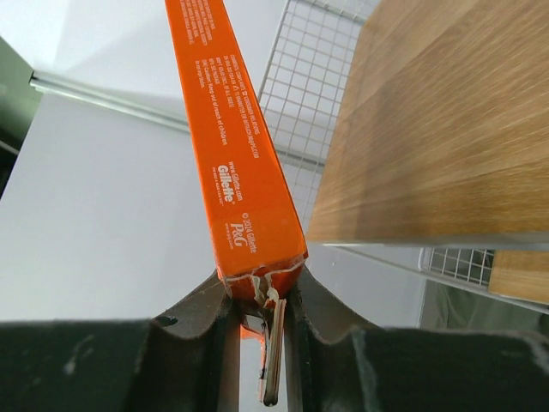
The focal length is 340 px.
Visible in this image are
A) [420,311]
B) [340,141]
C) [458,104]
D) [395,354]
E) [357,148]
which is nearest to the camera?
[395,354]

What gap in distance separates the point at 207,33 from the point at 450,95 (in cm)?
9.9

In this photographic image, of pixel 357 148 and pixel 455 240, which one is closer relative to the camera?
pixel 455 240

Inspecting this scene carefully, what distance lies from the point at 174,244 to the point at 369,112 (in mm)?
603

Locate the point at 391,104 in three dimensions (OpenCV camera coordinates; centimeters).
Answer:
(6.4, -5.7, 18.2)

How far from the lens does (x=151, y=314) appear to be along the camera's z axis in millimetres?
707

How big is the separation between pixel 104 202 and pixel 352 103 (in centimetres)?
62.7

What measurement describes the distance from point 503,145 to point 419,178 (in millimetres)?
40

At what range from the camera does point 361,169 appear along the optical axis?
0.644ft

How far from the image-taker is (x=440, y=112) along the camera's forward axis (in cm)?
13.4

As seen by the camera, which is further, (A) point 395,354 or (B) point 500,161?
(B) point 500,161

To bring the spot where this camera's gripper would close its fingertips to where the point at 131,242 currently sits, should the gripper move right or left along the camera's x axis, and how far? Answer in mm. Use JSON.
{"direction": "left", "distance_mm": 300}

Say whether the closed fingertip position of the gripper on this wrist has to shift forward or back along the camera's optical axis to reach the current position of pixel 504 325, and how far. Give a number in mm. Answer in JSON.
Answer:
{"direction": "forward", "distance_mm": 283}

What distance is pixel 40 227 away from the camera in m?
0.683

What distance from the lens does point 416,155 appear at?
142 millimetres

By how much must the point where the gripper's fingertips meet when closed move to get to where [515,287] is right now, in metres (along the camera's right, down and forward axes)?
(0.194, 0.042, 0.112)

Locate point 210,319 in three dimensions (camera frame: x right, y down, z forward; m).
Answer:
(-0.014, 0.024, 0.074)

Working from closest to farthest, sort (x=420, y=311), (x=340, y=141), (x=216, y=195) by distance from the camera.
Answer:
(x=216, y=195) < (x=340, y=141) < (x=420, y=311)

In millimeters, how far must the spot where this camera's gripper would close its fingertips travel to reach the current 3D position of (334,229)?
75

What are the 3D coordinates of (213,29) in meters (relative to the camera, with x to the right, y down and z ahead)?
(-0.024, -0.071, 0.133)

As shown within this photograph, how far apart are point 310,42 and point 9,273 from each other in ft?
2.344

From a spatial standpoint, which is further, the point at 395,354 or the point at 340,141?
the point at 340,141

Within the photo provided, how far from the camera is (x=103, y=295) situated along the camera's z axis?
0.693 m

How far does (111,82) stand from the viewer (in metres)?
0.653

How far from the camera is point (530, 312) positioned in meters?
0.407

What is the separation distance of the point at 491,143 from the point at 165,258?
0.702 meters

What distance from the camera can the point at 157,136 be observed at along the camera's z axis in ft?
2.439
